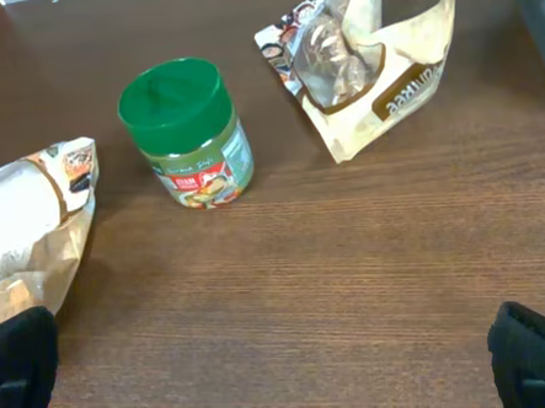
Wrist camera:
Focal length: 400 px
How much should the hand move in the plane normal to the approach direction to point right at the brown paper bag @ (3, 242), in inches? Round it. The gripper should go 8in left and 3in down.
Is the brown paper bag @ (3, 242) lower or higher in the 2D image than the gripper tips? In the 2D image, the brown paper bag @ (3, 242) appears higher than the gripper tips.
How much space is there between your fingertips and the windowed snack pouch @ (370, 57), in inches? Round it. About 10in from the windowed snack pouch @ (370, 57).
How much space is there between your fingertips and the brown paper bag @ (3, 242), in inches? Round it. About 10in from the brown paper bag @ (3, 242).
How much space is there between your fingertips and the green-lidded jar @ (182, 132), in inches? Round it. About 6in from the green-lidded jar @ (182, 132).
